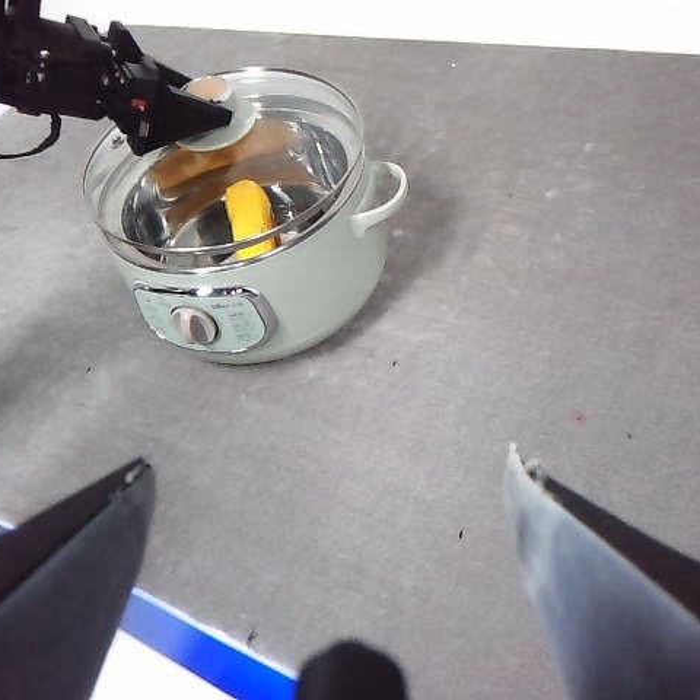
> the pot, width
217mm
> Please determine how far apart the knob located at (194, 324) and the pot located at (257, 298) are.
55mm
